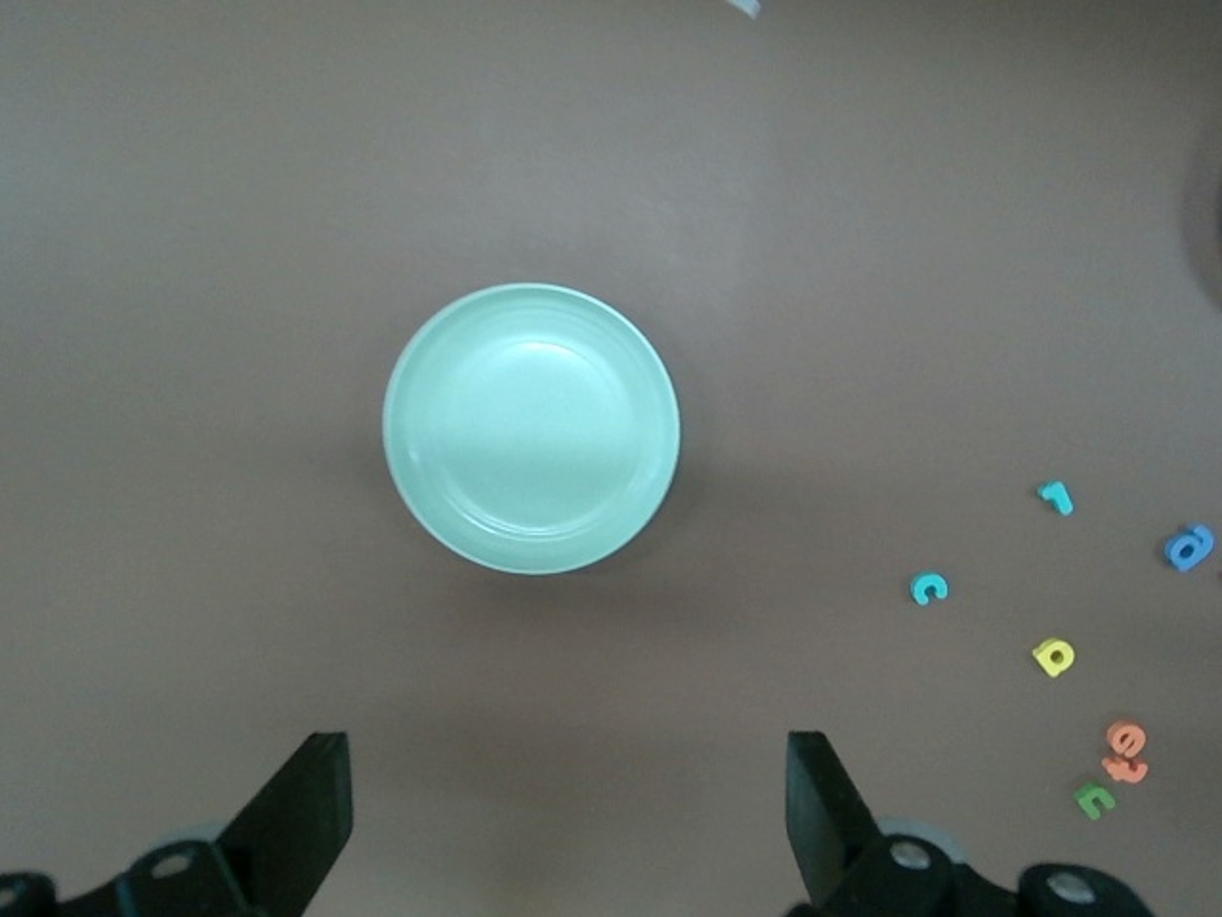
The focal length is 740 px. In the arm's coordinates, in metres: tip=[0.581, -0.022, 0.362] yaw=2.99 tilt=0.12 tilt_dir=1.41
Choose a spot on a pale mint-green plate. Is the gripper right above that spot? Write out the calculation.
Pale mint-green plate: at (531, 409)
Where the gripper would land: (602, 446)
Gap right in the image ~ -0.048 m
Gap up in the image ~ 0.026 m
Image right, in the arm's axes = (cos(yaw), sin(yaw)) = (cos(2.99), sin(2.99)) = (-0.989, 0.151)
Image up, in the arm's axes = (-sin(yaw), cos(yaw)) = (-0.151, -0.989)
Move = gap right * image right + gap up * image up = -0.048 * (-0.989, 0.151) + 0.026 * (-0.151, -0.989) = (0.044, -0.033) m
Target = tip + move = (0.581, -0.022) + (0.044, -0.033) = (0.625, -0.055) m
Length of the move = sqrt(0.044**2 + (-0.033)**2) = 0.055 m
Lined up (within 0.02 m)? 0.055 >= 0.02, so no
